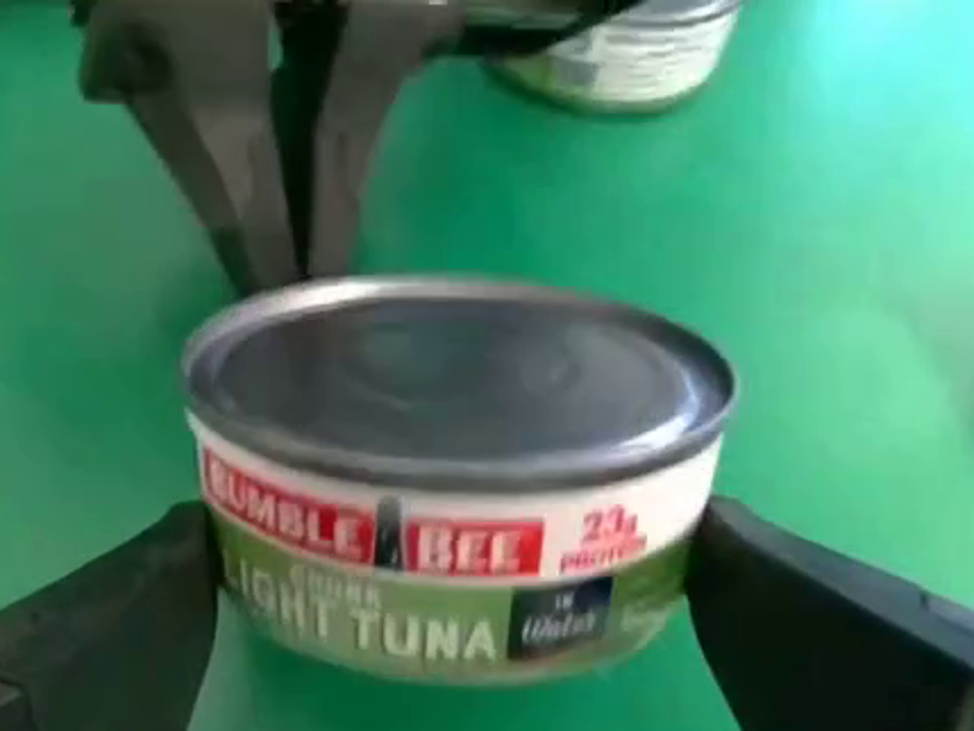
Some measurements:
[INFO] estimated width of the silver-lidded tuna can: 6.8 cm
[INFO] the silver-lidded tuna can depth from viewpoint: 8.2 cm
